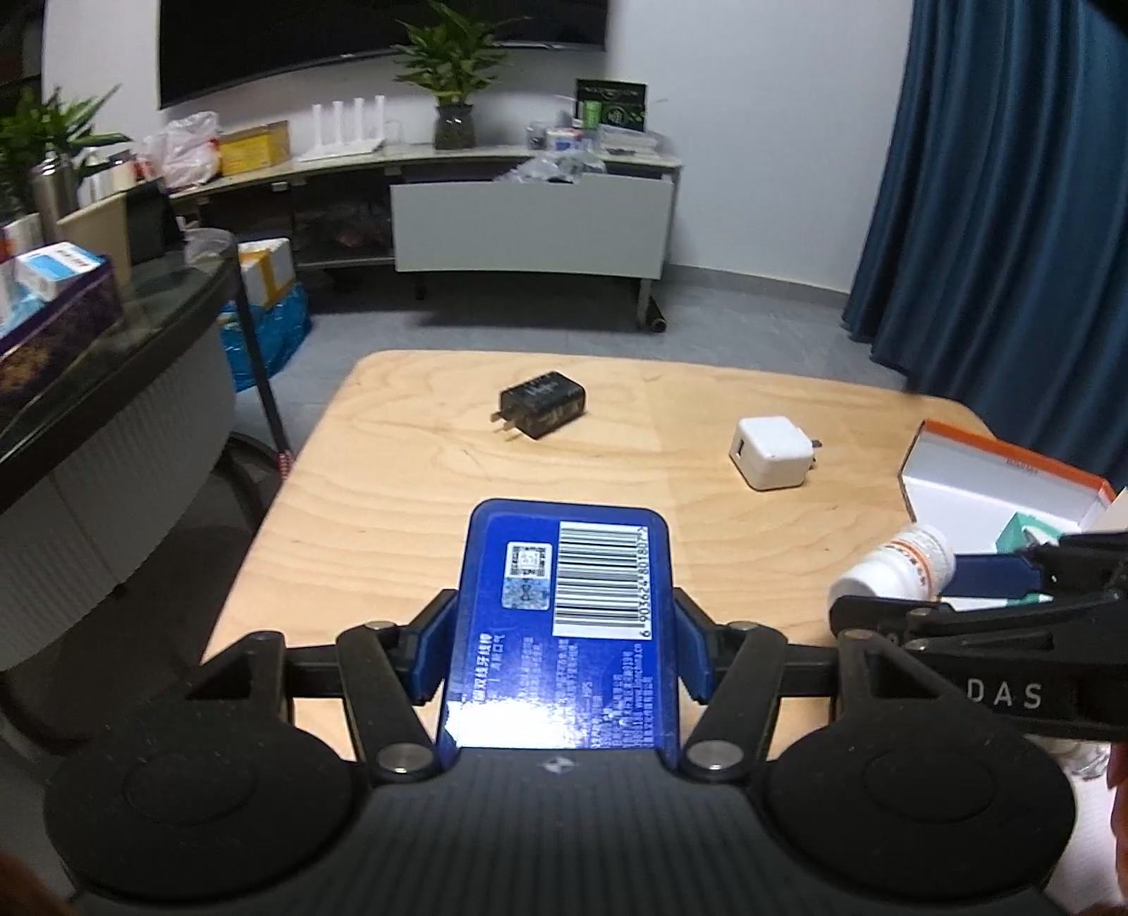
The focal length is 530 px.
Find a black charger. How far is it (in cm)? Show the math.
Location: (541, 403)
Endpoints: (505, 422), (580, 384)
Size in the image = √((580 - 505)² + (422 - 384)²) = 84 px
Actual size ≈ 5.3 cm
Distance from the camera = focal length × actual size / size in the image = 530 × 5.3 / 84 = 33.4 cm
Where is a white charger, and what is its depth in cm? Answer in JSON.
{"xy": [772, 453], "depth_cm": 28.6}
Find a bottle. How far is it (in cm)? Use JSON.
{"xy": [896, 567], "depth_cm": 16.2}
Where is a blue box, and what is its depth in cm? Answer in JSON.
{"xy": [564, 621], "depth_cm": 12.5}
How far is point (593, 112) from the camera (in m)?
1.145
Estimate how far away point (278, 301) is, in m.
1.058
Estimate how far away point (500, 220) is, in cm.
100.3
